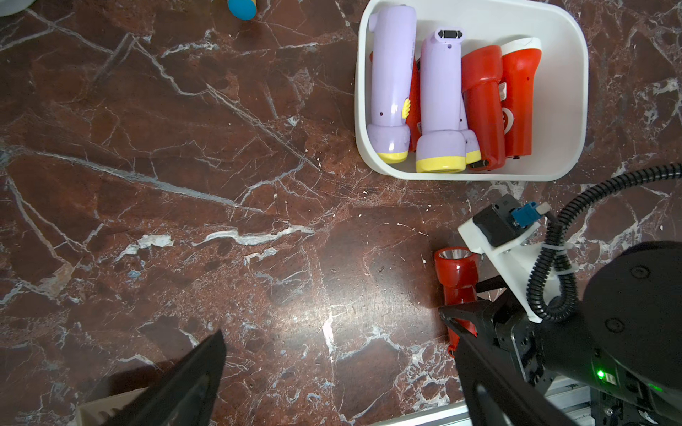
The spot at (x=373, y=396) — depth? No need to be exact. Approx. 11 in
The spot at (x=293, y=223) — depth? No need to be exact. Approx. 10 in
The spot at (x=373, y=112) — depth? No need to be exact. Approx. 9 in
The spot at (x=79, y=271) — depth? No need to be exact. Approx. 9 in
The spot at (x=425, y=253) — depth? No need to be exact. Approx. 12 in
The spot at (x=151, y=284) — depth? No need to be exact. Approx. 10 in
